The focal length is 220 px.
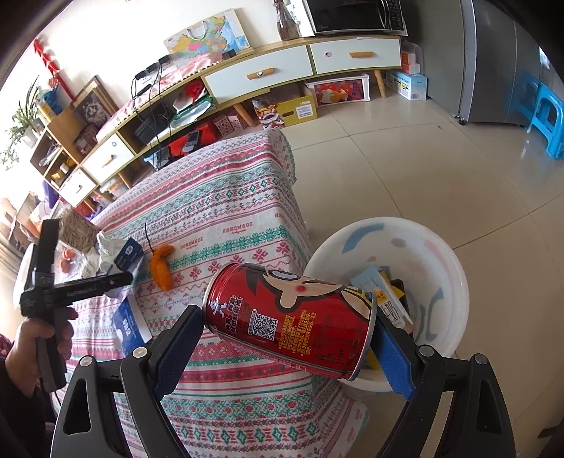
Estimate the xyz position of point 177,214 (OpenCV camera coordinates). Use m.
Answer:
(-0.174, -0.055, 0.323)

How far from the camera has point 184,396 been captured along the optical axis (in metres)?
0.18

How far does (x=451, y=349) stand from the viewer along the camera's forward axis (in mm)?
146

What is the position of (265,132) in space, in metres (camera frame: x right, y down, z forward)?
(-0.034, -0.226, 0.383)

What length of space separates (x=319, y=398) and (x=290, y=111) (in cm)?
103.6

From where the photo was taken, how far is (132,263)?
10.33 inches

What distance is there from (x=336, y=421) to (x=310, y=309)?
24.3cm

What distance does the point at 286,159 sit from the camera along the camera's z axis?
1.589 feet

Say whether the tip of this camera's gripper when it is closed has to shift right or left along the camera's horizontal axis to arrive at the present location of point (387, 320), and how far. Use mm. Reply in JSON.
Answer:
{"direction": "right", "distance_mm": 48}

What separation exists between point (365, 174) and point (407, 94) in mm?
758

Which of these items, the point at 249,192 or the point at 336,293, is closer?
the point at 336,293

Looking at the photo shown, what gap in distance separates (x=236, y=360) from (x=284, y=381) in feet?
0.17

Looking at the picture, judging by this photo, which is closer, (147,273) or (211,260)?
(211,260)

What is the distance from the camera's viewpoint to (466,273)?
0.43 metres

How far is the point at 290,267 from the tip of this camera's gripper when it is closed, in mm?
104

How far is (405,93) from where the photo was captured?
84.6cm

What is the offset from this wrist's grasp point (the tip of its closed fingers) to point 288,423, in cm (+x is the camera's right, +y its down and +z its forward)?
(0.4, 12.2, 2.0)

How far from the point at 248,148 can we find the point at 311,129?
65.0cm

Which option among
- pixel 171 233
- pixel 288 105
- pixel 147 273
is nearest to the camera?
pixel 147 273

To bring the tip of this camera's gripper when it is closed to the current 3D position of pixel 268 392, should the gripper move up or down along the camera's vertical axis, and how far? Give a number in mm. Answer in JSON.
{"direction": "down", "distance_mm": 99}

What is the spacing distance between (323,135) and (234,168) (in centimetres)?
65.2

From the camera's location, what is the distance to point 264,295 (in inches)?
3.98

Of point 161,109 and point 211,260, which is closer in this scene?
point 211,260

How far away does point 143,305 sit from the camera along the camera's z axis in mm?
255

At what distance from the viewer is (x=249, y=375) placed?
0.18m

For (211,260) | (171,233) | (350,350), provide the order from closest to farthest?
(350,350) < (211,260) < (171,233)

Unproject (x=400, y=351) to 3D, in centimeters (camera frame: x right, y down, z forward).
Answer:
(4.6, 4.0, 6.9)
